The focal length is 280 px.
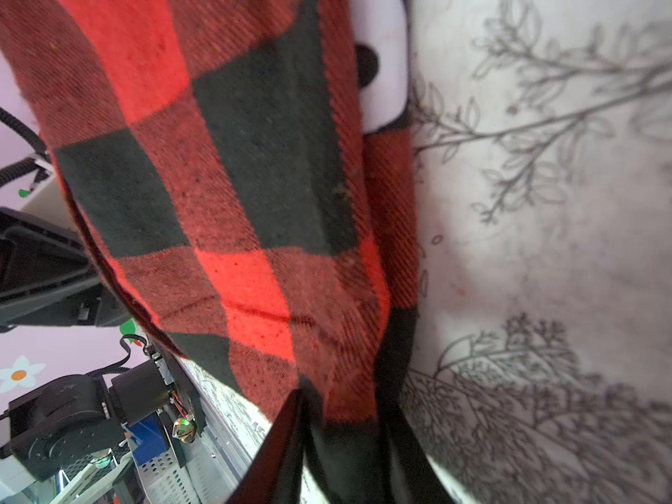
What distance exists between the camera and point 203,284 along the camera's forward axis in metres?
0.11

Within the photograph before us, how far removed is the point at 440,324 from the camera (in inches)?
2.83

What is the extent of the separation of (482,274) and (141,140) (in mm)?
102

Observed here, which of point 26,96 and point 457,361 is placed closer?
point 457,361

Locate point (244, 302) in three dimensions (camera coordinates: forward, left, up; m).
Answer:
(0.107, 0.034, -0.017)

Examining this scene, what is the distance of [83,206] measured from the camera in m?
0.11

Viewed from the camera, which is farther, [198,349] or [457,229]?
[198,349]

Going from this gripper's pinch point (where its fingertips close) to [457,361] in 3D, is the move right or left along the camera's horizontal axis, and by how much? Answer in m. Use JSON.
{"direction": "right", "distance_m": 0.030}

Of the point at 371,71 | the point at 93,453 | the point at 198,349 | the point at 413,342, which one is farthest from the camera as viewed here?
the point at 93,453

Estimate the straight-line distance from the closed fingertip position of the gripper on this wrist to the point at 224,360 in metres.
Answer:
0.06

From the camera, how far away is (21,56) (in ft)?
0.29

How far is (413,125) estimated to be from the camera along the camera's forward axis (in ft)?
0.20

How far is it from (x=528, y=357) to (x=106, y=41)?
0.423 feet

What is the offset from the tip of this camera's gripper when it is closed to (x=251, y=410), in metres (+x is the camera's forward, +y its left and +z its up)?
(0.116, 0.063, -0.060)

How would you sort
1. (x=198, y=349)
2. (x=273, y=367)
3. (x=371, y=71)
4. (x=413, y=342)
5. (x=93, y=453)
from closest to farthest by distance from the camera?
(x=371, y=71) → (x=413, y=342) → (x=273, y=367) → (x=198, y=349) → (x=93, y=453)

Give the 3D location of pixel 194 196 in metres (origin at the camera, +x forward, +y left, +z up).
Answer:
(0.085, 0.042, 0.016)

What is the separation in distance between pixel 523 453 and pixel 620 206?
0.183 feet

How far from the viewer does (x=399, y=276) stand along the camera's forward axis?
0.230 ft

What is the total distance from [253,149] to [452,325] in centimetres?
6.2

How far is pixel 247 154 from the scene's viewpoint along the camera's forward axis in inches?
2.61

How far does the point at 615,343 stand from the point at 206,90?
0.302 feet

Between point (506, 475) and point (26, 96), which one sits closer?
point (506, 475)

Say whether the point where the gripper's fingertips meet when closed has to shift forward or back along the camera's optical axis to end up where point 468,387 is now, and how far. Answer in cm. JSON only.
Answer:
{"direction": "back", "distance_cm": 2.4}

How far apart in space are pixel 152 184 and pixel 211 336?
6.8cm

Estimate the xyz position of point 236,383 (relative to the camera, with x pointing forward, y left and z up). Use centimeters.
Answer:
(13.2, 4.6, -5.6)

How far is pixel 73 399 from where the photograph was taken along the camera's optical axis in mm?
308

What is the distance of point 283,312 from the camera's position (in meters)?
0.10
